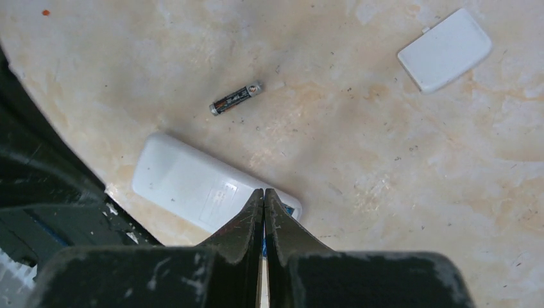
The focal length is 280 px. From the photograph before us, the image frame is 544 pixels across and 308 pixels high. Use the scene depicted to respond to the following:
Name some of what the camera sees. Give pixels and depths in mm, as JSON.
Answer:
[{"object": "white battery cover", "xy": [444, 50], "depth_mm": 181}]

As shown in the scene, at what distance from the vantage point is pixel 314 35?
0.20 metres

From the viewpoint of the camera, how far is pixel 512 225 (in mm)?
192

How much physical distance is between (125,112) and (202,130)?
70 millimetres

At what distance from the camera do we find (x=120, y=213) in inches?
9.70

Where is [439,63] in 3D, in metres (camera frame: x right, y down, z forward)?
(0.111, -0.061, 0.182)

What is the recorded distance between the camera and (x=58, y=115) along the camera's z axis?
9.59 inches

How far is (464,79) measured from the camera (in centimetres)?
18.5

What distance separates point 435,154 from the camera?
0.20 m

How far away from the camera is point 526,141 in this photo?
184 millimetres

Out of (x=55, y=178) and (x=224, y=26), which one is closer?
(x=55, y=178)

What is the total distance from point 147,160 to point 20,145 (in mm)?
108

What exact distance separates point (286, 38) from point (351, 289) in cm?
19.8

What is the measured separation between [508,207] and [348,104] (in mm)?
132

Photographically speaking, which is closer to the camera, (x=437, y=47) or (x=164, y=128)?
(x=437, y=47)

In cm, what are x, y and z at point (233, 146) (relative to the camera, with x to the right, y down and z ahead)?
(-3.0, -0.7, 21.9)

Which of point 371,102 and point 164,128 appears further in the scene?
point 164,128

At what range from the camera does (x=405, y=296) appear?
0.03 m
